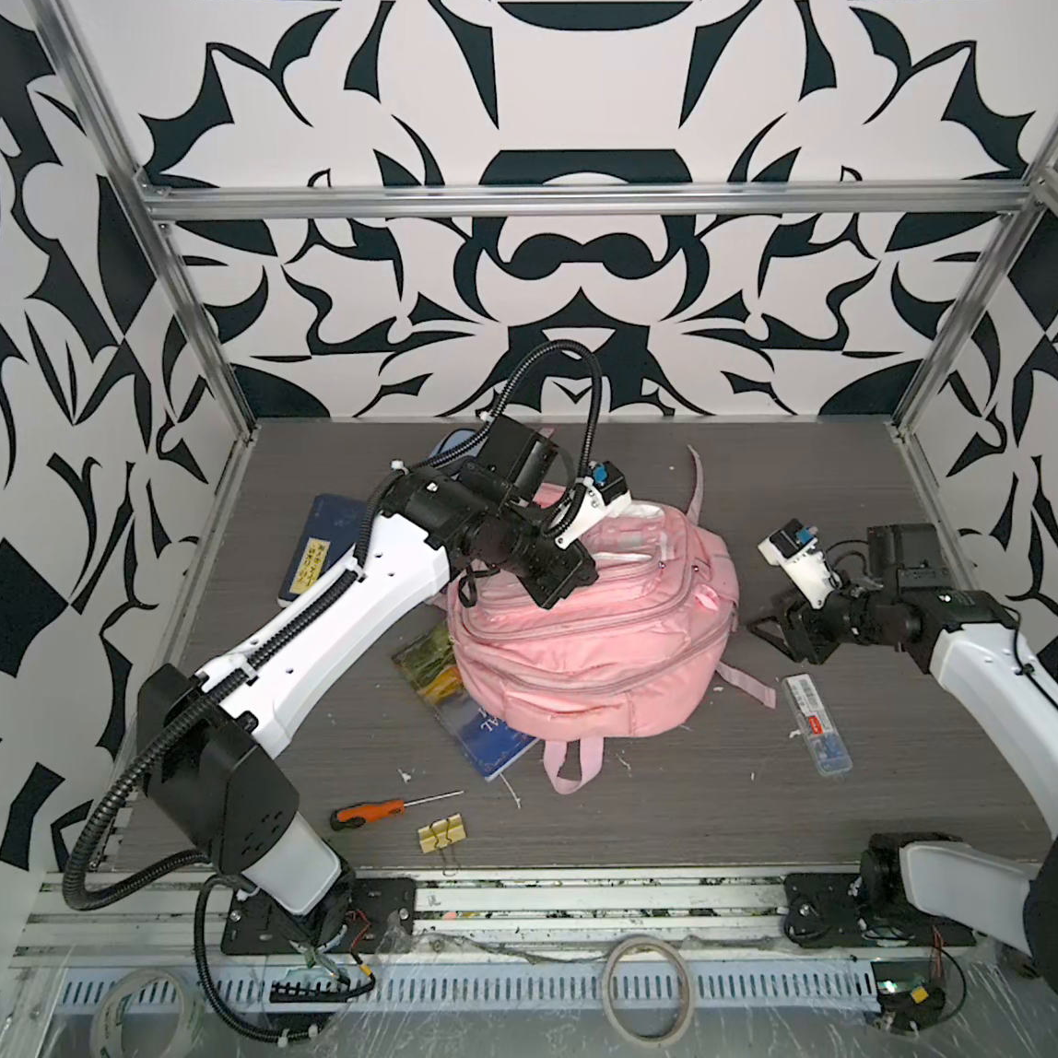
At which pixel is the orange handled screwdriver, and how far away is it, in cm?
(346, 817), 79.8 cm
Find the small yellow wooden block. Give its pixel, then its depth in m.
(434, 836), 0.788 m
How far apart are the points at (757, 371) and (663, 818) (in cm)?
75.1
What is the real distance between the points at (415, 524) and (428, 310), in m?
0.669
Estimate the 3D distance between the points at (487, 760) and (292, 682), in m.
0.456
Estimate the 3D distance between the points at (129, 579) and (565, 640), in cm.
62.5
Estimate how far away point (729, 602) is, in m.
0.899
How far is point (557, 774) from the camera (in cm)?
74.7
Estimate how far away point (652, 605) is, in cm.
76.5
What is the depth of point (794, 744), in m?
0.881
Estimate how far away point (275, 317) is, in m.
1.133
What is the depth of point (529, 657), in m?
0.760
